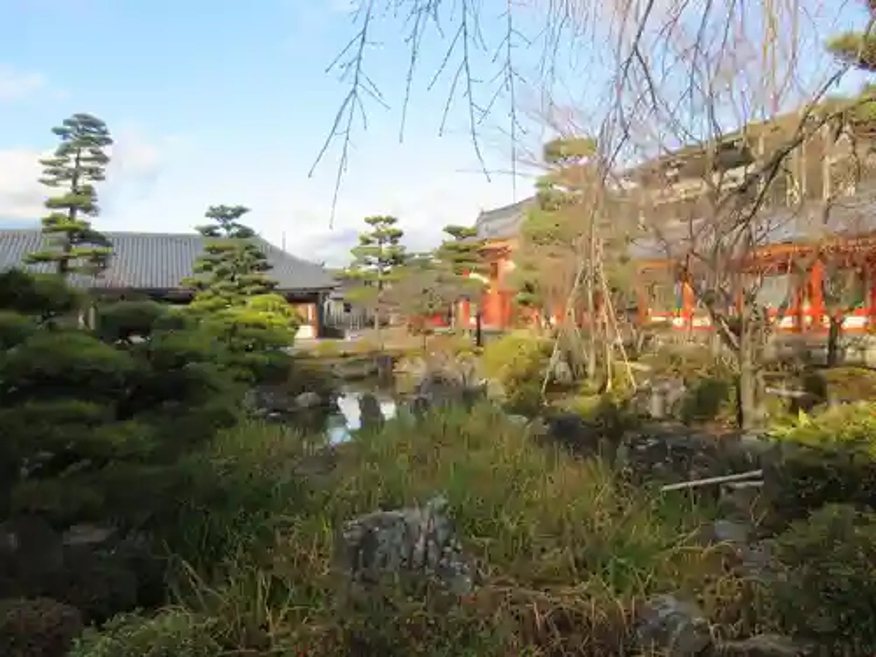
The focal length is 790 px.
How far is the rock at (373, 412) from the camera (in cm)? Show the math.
Endpoints: (370, 393), (370, 427)
Actual size: about 32.9 cm
Size in the image = 427 - 393 = 34 px
Depth = focal length * actual size / size in the image = 790 * 32.9 / 34 = 764.4 cm
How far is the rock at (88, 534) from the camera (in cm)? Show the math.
Endpoints: (62, 534), (113, 534)
Actual size: about 22.3 cm
Size in the image = 113 - 62 = 51 px
Depth = focal length * actual size / size in the image = 790 * 22.3 / 51 = 345.4 cm
